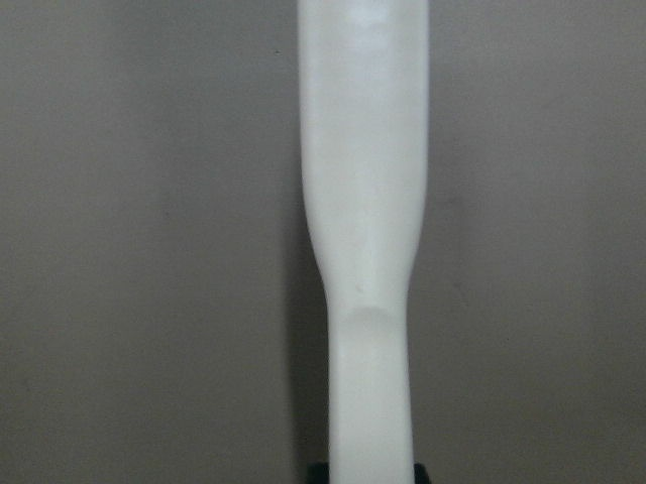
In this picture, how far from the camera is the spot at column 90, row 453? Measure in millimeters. ~338 millimeters
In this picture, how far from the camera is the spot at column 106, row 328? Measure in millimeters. ~333 millimeters
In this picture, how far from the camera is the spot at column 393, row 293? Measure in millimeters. ~152 millimeters
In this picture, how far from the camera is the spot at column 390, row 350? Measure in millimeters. ~148 millimeters
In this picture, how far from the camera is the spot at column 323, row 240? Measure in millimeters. ~155 millimeters
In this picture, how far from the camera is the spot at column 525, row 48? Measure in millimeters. ~309 millimeters
